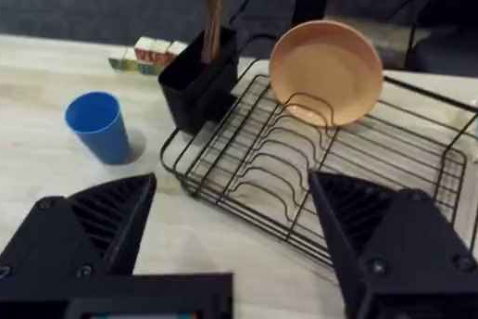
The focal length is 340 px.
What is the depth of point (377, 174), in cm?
53.5
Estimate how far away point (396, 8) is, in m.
2.050
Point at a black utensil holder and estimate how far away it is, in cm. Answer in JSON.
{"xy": [197, 83], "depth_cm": 47.0}
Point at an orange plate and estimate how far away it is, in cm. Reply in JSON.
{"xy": [325, 67], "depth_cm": 53.8}
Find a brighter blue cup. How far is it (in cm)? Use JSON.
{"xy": [92, 114], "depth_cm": 51.8}
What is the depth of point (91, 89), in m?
0.637
